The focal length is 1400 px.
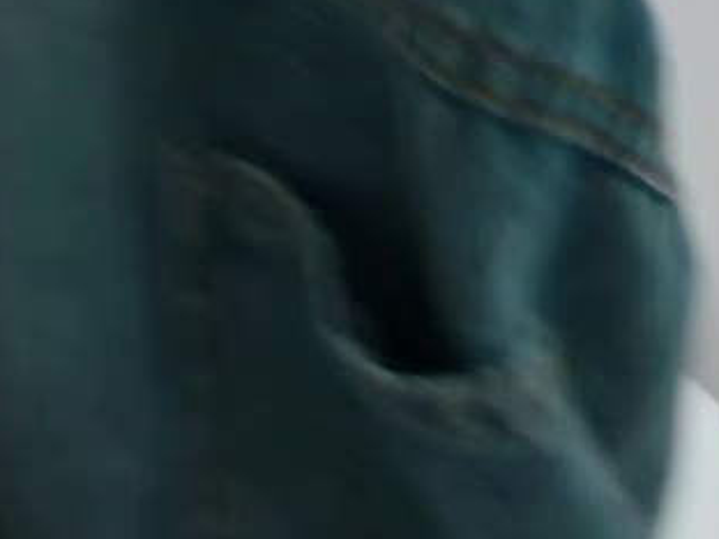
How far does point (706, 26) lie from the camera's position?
618mm

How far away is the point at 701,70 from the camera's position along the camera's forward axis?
2.079 ft

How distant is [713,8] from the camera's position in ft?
2.008

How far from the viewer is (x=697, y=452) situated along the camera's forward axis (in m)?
0.645

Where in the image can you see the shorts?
(314,314)

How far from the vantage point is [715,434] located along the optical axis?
68.3 centimetres
